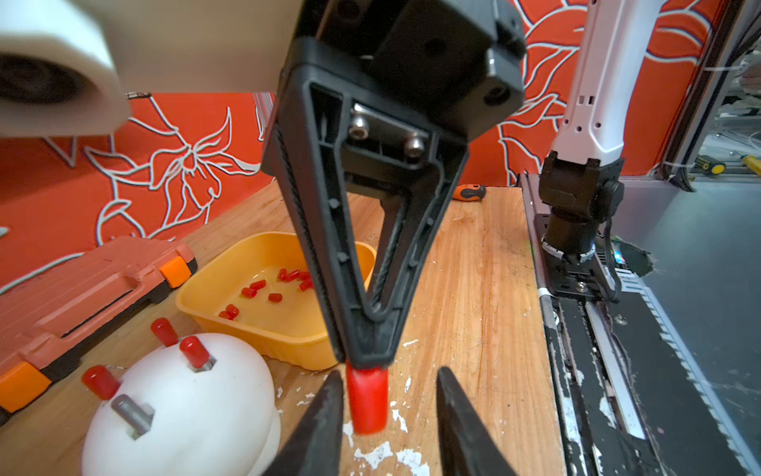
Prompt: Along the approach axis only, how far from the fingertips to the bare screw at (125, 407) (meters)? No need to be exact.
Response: ~0.03 m

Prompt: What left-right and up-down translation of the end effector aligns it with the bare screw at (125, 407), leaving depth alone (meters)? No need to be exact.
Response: 0.15 m to the left / 0.07 m down

